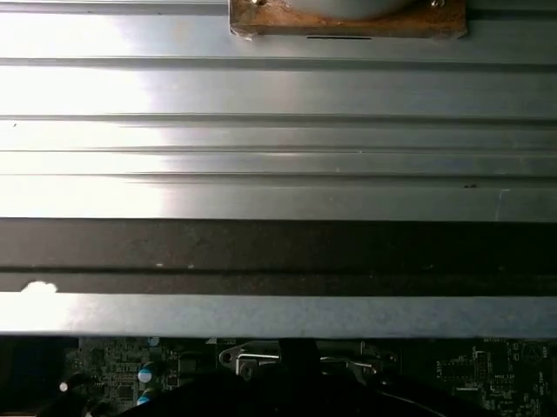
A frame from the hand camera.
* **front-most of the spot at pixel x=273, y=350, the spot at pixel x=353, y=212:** The spot at pixel x=273, y=350.
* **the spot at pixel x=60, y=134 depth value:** 22.9 cm.
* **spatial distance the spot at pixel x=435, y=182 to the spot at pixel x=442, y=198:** 1.1 cm.
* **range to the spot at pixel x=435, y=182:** 23.3 cm.
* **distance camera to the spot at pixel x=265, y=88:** 23.3 cm.
